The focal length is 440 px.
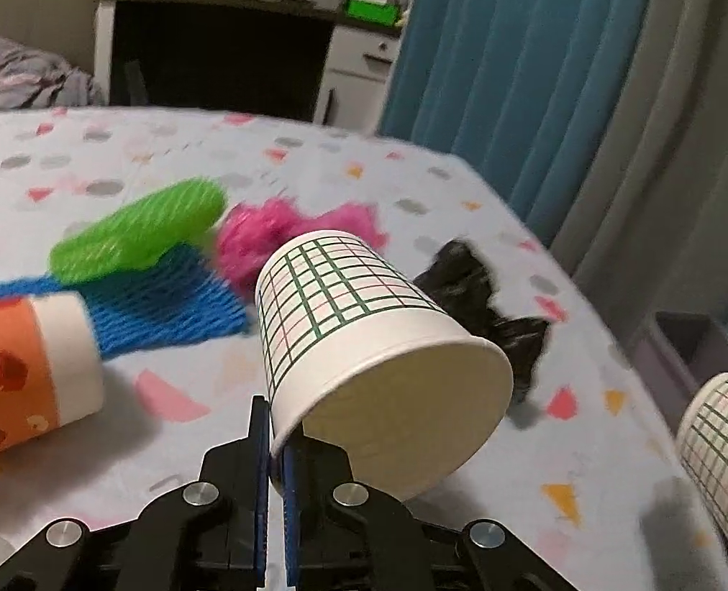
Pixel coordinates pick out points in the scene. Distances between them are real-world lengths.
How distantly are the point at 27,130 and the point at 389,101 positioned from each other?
107.4cm

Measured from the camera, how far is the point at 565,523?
7.58 inches

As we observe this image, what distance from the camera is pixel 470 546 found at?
0.067 m

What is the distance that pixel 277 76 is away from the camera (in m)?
1.287

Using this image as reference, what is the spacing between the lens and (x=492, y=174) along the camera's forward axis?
790 mm

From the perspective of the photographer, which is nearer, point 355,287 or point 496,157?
point 355,287

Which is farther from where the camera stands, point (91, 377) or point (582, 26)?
point (582, 26)

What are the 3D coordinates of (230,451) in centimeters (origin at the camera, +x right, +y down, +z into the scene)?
(-2.8, 3.5, 8.9)

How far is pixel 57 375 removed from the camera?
12.5 centimetres

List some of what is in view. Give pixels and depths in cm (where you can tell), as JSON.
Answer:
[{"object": "table", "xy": [209, 168]}, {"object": "white checked paper cup", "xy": [367, 348], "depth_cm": 9.5}, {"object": "desk", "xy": [224, 46], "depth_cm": 124.7}, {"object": "green net", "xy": [144, 233]}, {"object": "blue foam net", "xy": [159, 305]}, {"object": "crumpled black bag", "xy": [483, 306], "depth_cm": 21.1}]

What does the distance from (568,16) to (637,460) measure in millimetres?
658

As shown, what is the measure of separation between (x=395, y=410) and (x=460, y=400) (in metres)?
0.022

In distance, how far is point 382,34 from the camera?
3.824 ft

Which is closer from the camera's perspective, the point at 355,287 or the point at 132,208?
the point at 355,287

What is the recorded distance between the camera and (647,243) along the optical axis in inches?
19.21

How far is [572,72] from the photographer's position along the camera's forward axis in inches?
21.79

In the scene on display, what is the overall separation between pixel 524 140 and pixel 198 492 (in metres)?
0.764

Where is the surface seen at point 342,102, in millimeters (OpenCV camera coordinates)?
(-49, -604, 1283)
